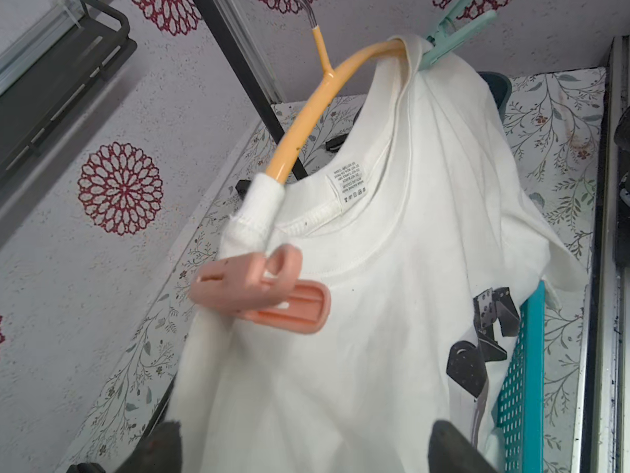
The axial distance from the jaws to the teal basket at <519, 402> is 15.4 centimetres.
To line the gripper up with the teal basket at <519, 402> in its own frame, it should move 18.4 centimetres right and 17.1 centimetres down.
